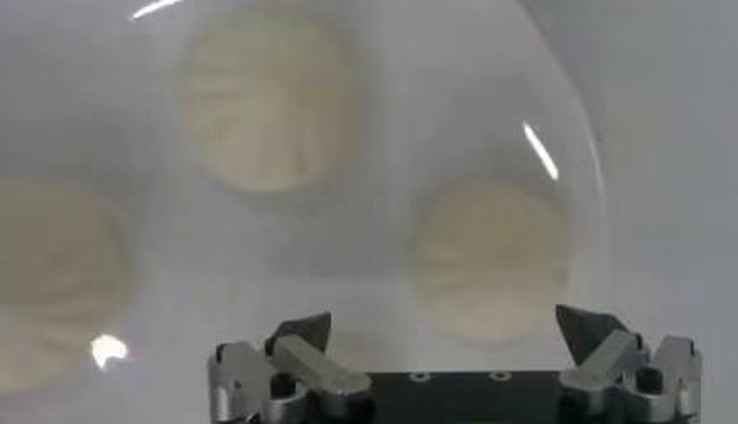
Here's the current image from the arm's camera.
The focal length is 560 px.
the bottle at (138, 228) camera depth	Not in the image
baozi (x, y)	(493, 259)
